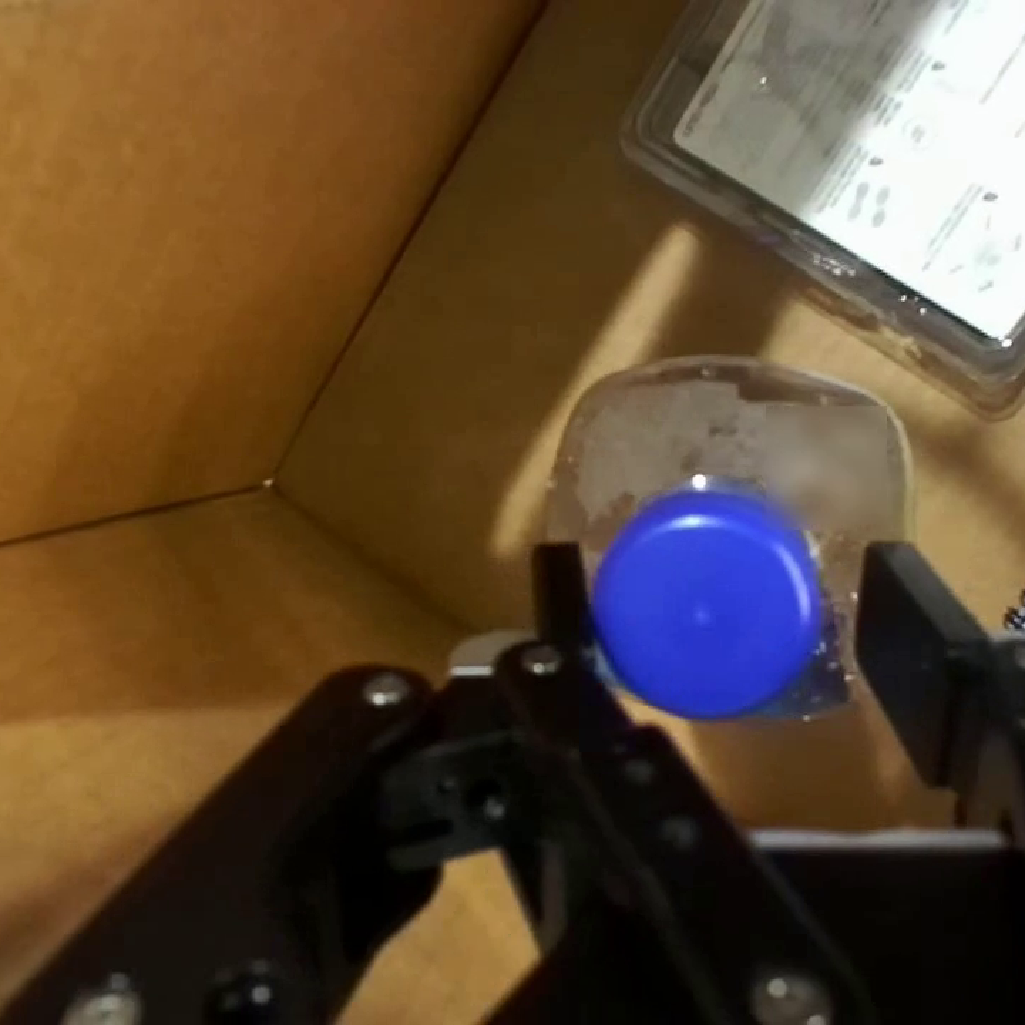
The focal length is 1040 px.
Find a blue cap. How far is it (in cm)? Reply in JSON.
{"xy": [708, 602], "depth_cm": 14.2}
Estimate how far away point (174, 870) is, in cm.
9.2
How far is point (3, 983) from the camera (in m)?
0.13
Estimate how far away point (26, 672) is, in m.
0.19
